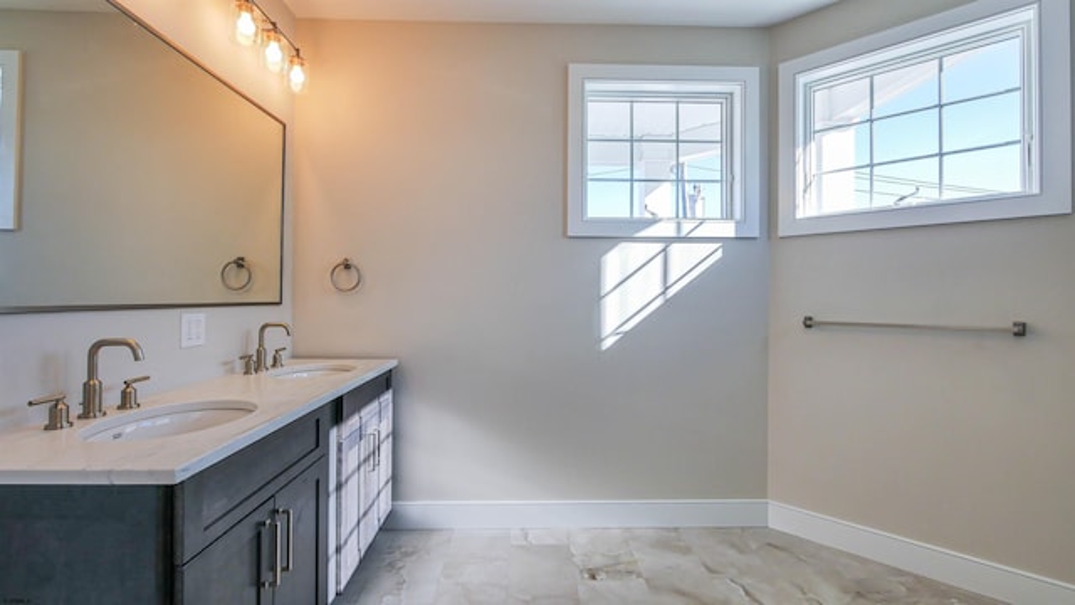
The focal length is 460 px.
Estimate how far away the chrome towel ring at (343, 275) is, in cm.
236.1
